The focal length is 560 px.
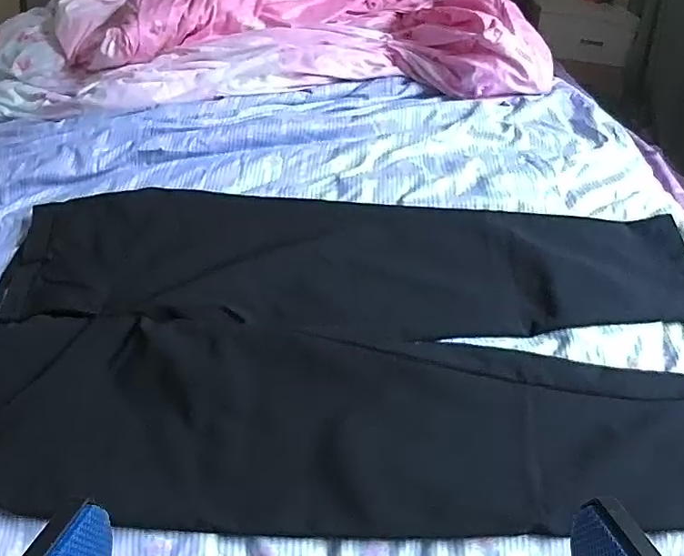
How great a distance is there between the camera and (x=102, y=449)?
490 millimetres

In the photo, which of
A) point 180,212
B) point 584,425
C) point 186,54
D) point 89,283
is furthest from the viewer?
point 186,54

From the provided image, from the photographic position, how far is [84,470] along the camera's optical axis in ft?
1.553

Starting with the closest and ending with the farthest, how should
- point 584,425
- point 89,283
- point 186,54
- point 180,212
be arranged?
point 584,425
point 89,283
point 180,212
point 186,54

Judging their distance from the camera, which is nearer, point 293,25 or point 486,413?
point 486,413

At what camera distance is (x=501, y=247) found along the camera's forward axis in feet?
2.259

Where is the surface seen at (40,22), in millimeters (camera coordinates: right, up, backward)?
(-790, 696, -1222)

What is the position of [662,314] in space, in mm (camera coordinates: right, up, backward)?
(388, -37, -599)

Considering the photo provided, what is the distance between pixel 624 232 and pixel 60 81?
113.2 centimetres

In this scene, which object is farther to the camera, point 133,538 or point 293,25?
point 293,25

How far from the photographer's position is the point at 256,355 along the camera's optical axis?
1.813 ft

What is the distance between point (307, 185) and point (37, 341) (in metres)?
0.421

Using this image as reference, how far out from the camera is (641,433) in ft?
1.593

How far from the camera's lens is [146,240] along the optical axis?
27.26 inches

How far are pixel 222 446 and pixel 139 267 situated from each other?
10.67 inches

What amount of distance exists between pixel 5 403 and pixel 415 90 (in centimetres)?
84.2

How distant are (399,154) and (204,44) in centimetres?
50.1

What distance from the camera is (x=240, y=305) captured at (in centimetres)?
60.9

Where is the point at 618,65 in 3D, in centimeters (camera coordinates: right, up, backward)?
(113.7, 90.0, -200.7)

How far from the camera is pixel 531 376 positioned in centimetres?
54.7

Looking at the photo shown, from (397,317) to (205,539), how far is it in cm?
30.7

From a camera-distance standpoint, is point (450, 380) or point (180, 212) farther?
point (180, 212)

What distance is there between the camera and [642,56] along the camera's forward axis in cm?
190.0
